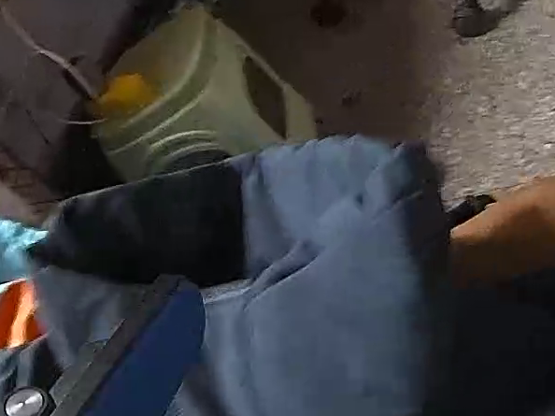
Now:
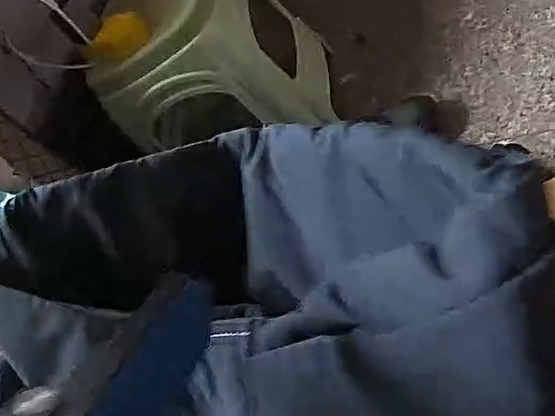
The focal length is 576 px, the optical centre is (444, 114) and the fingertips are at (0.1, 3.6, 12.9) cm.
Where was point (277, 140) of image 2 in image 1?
[270, 158]
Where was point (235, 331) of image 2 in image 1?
[235, 292]
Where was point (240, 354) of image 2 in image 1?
[238, 306]
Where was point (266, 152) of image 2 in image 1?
[261, 167]
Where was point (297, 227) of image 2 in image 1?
[282, 218]
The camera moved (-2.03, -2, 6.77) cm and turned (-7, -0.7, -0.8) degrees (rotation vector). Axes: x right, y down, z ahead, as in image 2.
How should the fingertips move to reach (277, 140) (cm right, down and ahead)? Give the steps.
Match in image 1: (270, 158)
Lens distortion: small
With the camera's turn undone = (270, 158) rotated by (7, 0.7, 0.8) degrees = (278, 85)
Shift in y = 85 - 140 = -55 px
Pixels from centre = 85 - 114 = -29 px
Depth = (focal length * move down - pixels from centre * move ahead) / shift = (576 * (-2) - (-29) * 6.77) / (-55) = (-1152 - (-196.33)) / (-55) = -955.67 / (-55) = 17.4 cm
Right of the camera ≈ -5.2 cm
Down from the camera ≈ 0.8 cm
Offset = (right, down, depth) - fingertips = (-5.2, 0.8, 17.4) - (0.1, 3.6, 12.9) = (-5.3, -2.8, 4.5) cm
Between the fingers? no
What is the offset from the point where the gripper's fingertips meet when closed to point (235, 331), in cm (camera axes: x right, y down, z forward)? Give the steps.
Match in image 1: (235, 292)
Lens distortion: large, but it mostly cancels out here
With the camera's turn undone = (235, 292) rotated by (7, 0.7, 0.8) degrees = (247, 214)
Shift in y = 214 - 331 = -117 px
Pixels from centre = 214 - 114 = 100 px
Depth = (focal length * move down - pixels from centre * move ahead) / shift = (576 * (-2) - 100 * 6.77) / (-117) = (-1152 - 677) / (-117) = -1829 / (-117) = 15.6 cm
Right of the camera ≈ -6.3 cm
Down from the camera ≈ 6.5 cm
Offset = (right, down, depth) - fingertips = (-6.3, 6.5, 15.6) - (0.1, 3.6, 12.9) = (-6.4, 2.9, 2.7) cm
Between the fingers? no
